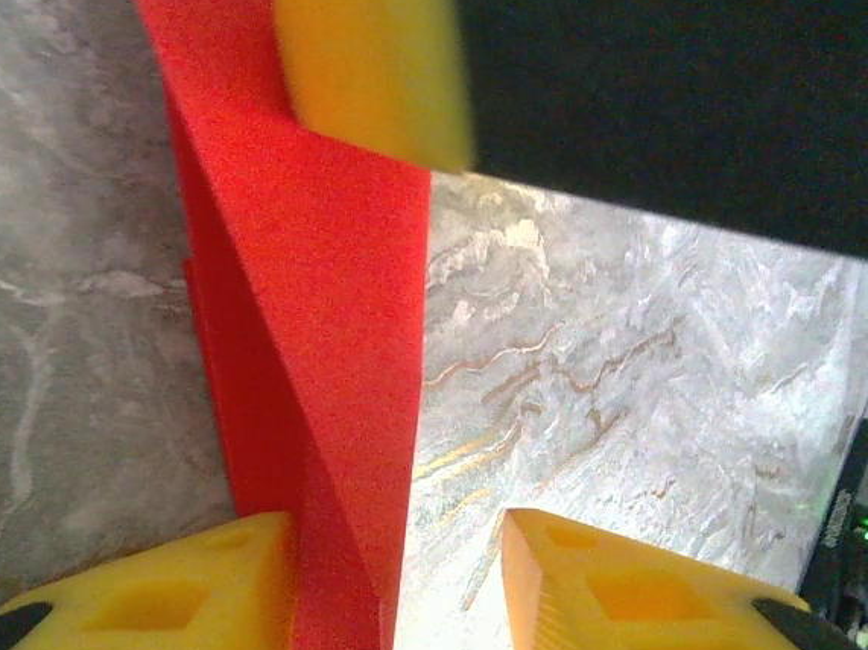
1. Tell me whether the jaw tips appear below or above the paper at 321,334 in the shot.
below
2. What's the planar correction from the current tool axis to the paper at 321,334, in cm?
1.1 cm left, then 3.3 cm up
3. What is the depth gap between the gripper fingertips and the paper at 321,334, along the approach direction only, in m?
0.008 m
